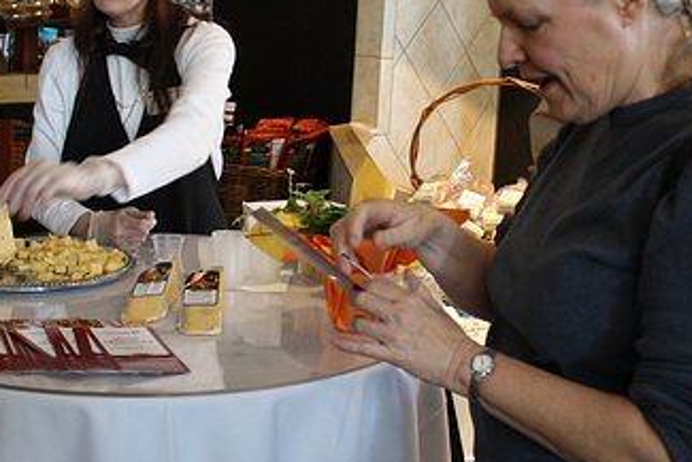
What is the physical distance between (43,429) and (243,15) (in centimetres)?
442

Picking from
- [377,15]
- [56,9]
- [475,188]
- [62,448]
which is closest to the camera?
[62,448]

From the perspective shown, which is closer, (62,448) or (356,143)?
(62,448)

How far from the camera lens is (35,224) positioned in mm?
3345

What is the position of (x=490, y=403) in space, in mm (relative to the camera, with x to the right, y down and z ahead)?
(172, 204, 1205)

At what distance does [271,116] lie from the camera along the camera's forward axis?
5672 mm

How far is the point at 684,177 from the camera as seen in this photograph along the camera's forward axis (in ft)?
3.54

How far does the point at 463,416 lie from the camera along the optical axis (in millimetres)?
2687

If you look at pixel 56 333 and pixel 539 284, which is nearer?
pixel 539 284

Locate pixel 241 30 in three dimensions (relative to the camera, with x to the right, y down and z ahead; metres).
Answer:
(-0.59, -1.13, 5.72)

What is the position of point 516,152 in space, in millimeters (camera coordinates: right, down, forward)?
(972, -450, 5766)

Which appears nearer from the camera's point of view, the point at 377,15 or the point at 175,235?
the point at 175,235

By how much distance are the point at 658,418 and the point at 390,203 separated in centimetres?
68

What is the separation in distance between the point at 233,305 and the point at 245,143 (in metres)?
2.73

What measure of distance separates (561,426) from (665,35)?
1.61 feet

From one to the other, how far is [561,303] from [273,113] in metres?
4.58

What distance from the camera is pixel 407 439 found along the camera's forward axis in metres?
1.78

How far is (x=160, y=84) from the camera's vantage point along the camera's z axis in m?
2.57

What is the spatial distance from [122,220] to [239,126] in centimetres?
289

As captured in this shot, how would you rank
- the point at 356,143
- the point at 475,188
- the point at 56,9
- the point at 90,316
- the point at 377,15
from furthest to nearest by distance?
the point at 56,9, the point at 377,15, the point at 475,188, the point at 356,143, the point at 90,316

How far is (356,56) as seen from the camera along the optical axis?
5.30 meters

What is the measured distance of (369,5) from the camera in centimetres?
519

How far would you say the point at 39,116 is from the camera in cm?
260
